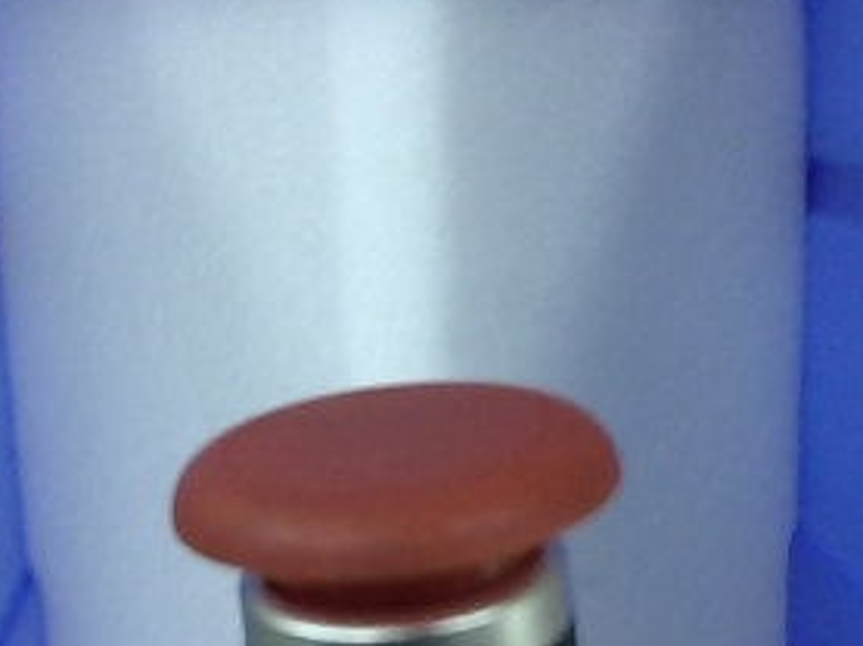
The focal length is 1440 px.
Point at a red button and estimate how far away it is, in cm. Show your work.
Location: (383, 498)
Opposite edges: (174, 518), (617, 481)
Apparent size = sqrt((617 - 174)^2 + (518 - 481)^2) = 445 px
True size: about 4.2 cm
Distance from the camera = focal length * true size / apparent size = 1440 * 4.2 / 445 = 13.6 cm
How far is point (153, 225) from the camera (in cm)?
30.7
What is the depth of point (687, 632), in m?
0.331
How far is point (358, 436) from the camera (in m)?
0.140
